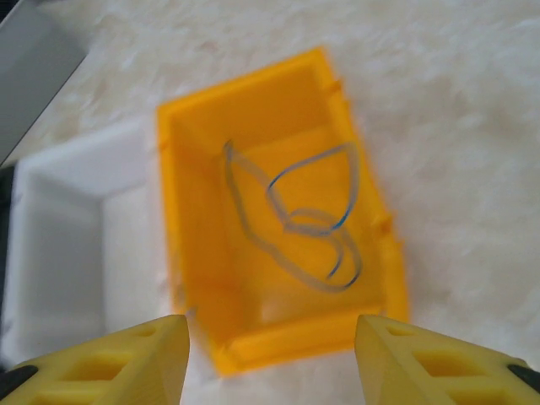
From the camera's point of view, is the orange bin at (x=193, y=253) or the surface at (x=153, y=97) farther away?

The surface at (x=153, y=97).

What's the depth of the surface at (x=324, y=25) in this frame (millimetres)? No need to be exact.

307 millimetres.

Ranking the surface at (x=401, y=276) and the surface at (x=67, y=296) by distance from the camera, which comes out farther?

The surface at (x=67, y=296).

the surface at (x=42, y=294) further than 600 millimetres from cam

Nope.

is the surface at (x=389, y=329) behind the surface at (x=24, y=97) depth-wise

Nope.

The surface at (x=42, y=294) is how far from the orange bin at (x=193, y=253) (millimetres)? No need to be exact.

121 millimetres.

